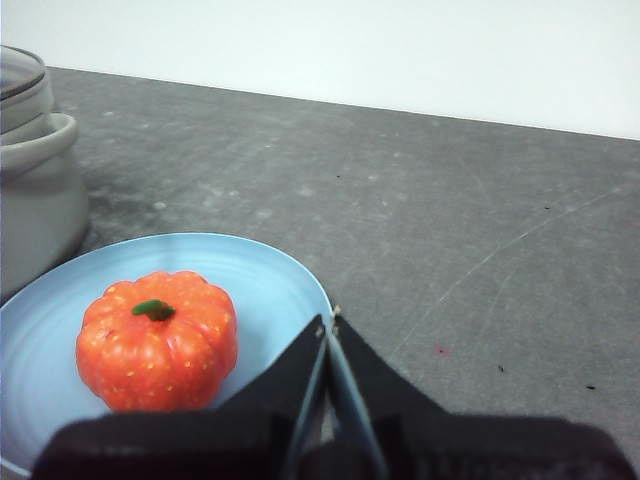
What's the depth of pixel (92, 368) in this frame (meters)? 0.216m
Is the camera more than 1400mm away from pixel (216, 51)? no
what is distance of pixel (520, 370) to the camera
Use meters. 0.284m
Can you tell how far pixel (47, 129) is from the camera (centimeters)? 28.3cm
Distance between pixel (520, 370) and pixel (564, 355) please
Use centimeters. 3.7cm
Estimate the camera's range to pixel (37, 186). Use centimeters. 27.4cm
